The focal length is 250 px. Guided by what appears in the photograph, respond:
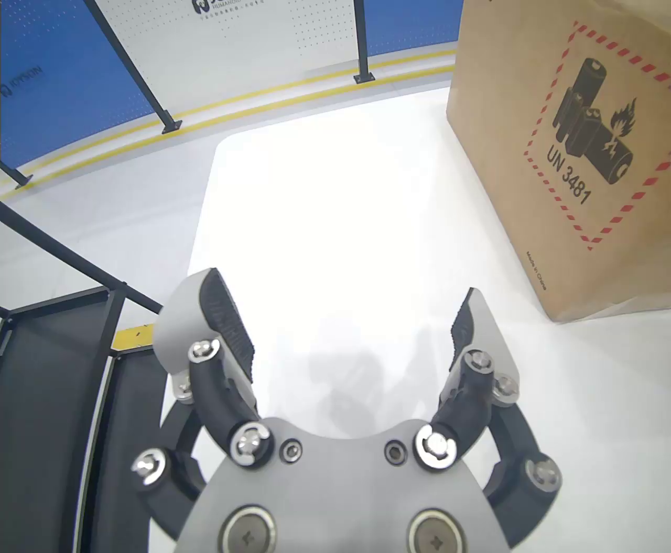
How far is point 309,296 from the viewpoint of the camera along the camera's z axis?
22.3cm

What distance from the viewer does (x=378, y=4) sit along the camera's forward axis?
144.5 cm

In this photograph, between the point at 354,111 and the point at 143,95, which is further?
the point at 143,95

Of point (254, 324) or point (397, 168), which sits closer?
point (254, 324)

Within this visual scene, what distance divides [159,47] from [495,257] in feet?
7.211

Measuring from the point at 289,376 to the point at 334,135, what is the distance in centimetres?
31.8

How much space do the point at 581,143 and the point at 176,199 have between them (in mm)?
1677

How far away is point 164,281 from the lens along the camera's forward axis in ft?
3.559

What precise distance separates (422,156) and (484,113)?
0.257 ft

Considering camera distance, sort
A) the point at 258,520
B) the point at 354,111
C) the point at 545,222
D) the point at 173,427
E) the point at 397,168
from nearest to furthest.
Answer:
the point at 258,520 < the point at 173,427 < the point at 545,222 < the point at 397,168 < the point at 354,111

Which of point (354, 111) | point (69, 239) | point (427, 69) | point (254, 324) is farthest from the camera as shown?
point (427, 69)

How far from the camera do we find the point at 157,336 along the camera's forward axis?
0.081m

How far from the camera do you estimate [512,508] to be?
54 mm

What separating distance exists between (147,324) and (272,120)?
57.97 inches

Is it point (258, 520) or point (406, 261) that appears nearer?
point (258, 520)

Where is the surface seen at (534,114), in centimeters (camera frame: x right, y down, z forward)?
(13.3, -11.1, 16.2)

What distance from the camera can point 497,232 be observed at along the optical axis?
8.88 inches

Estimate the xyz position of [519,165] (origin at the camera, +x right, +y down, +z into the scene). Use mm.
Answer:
(140, -87, 190)

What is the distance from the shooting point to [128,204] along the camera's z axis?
4.677 feet

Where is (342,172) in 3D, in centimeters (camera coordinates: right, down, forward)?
(0.1, -12.8, 30.5)

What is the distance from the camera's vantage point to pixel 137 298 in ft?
1.871

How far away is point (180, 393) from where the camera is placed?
78 millimetres

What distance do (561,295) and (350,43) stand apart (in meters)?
2.168
